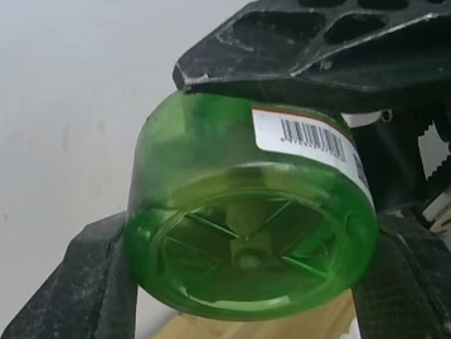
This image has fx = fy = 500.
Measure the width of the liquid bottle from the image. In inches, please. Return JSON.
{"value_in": 1.6}
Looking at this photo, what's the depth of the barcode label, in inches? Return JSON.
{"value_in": 3.2}
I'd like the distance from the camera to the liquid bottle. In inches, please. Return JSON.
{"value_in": 3.2}
